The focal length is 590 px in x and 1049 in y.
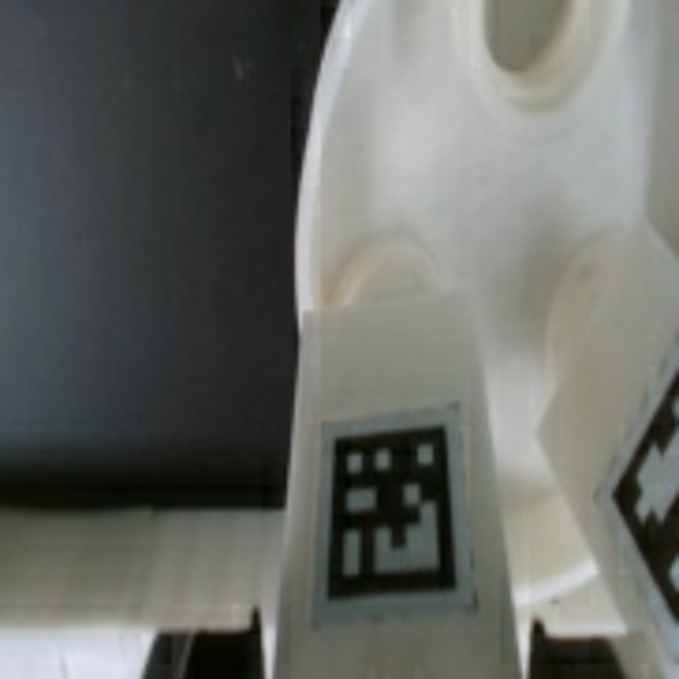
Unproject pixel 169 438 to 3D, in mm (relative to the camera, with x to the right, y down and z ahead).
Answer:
(-49, 16, 173)

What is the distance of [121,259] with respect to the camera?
160 mm

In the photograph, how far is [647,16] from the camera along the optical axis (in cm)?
13.5

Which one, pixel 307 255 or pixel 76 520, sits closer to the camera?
pixel 307 255

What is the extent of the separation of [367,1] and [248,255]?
0.06m

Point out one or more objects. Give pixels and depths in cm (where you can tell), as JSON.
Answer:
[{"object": "seat disc", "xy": [438, 136], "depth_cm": 14.4}, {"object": "held leg", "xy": [389, 471]}]

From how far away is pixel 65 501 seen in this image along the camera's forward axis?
17.6cm

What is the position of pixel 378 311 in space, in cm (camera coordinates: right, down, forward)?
(0.7, -0.3, 9.8)

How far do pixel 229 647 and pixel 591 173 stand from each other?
11.4 centimetres

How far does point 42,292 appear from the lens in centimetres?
16.3

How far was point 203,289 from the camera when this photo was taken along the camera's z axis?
6.39 inches

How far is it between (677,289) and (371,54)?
71 millimetres

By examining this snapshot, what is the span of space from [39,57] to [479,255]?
0.11 metres

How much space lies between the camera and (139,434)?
0.17 metres

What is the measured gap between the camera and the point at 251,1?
0.475ft

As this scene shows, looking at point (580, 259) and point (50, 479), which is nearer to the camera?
point (580, 259)

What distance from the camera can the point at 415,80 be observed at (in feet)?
0.46

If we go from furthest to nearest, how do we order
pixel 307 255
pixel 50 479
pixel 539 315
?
1. pixel 50 479
2. pixel 539 315
3. pixel 307 255
